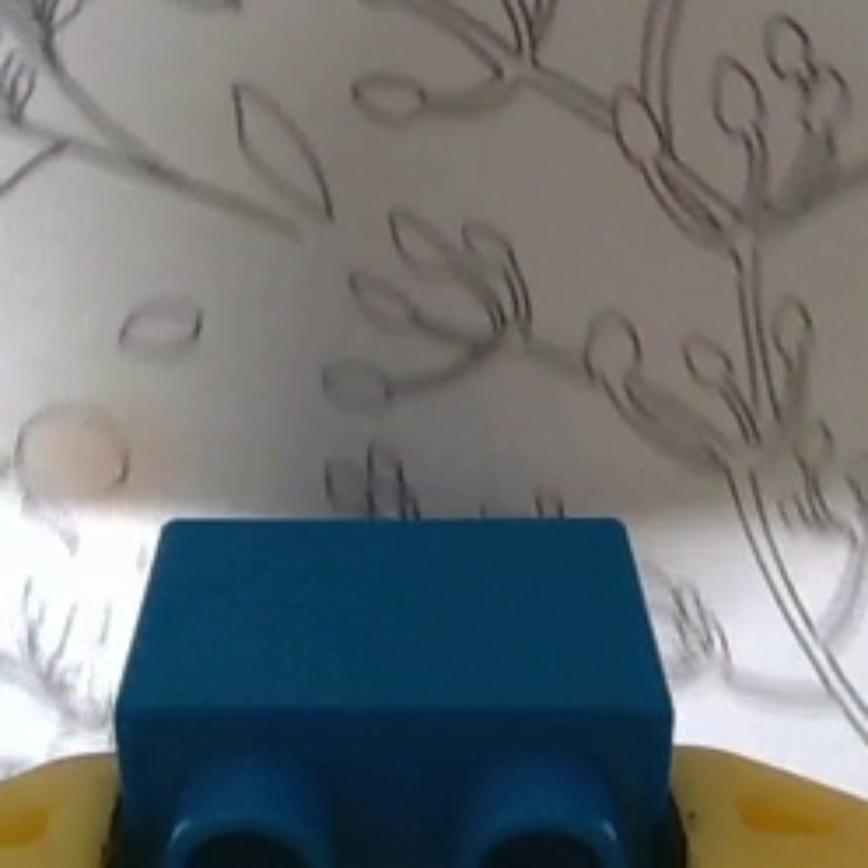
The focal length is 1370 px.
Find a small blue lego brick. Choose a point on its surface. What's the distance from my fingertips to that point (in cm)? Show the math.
Where the fingertips would meet: at (391, 820), depth ≈ 9.3 cm
Small blue lego brick: at (400, 729), depth ≈ 7.8 cm
Ahead = object depth − fingertip depth = 7.8 − 9.3 = -1.5 cm
Right of the fingertips ≈ 0.0 cm
Down from the fingertips ≈ -1.1 cm
Straight-line distance = √(ahead² + right² + down²) = √((-1.5)² + 0.0² + (-1.1)²) = 1.9 cm
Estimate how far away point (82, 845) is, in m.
0.077
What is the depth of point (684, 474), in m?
0.110
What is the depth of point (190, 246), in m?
0.103
